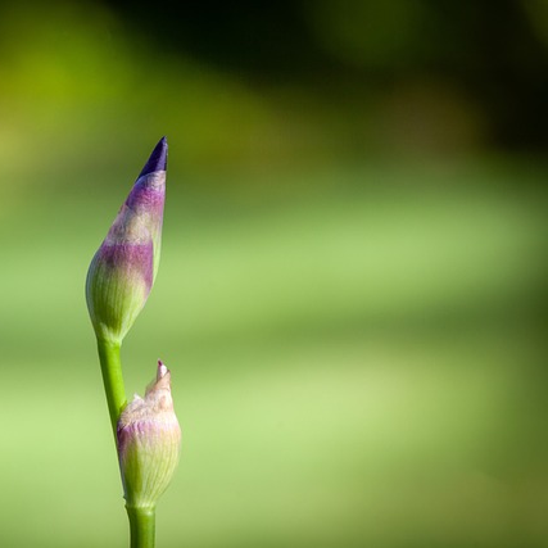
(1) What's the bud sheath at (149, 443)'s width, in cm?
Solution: 1.8 centimeters
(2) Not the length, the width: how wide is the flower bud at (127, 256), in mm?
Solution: 17 millimeters
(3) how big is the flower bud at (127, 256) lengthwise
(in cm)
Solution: 6.2 centimeters
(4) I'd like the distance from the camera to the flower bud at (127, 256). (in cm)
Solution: 43.5 centimeters
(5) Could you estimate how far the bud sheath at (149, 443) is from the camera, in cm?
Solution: 42.8 centimeters
